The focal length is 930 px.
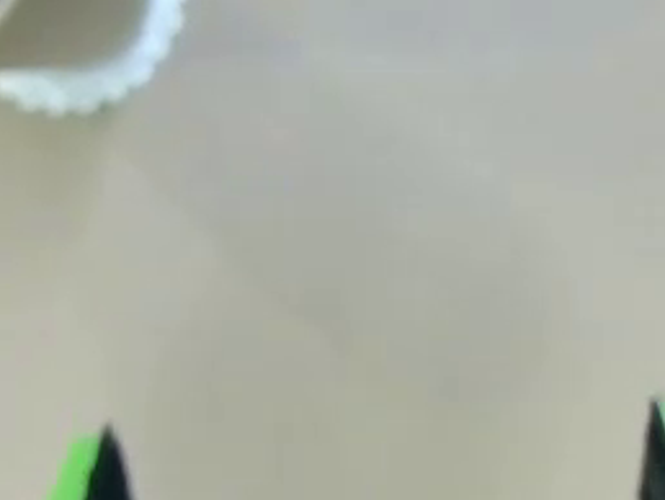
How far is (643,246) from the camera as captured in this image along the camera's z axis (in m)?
0.360

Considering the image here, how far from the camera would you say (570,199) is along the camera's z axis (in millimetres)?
358

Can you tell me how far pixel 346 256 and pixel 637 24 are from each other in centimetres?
14.6

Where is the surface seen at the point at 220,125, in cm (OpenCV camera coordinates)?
(-4.3, -4.8, 35.7)

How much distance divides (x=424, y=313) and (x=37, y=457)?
0.173 meters

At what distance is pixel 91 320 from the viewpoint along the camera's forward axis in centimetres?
37.1

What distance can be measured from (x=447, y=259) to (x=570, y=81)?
0.275ft

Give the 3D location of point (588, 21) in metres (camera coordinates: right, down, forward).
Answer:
(0.100, -0.086, 0.347)

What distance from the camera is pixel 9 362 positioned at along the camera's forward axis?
0.375 metres

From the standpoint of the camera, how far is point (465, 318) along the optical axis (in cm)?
36.6

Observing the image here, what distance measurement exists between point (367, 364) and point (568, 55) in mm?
144

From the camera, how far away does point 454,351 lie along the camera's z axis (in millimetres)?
368

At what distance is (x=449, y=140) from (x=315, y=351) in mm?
98

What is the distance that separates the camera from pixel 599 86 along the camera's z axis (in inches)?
13.81

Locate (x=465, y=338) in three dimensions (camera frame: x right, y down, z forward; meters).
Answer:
(0.052, 0.035, 0.367)

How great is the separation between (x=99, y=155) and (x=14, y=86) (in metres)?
0.045

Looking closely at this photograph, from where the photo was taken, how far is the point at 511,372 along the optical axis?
1.211 feet

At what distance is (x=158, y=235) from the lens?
1.196ft
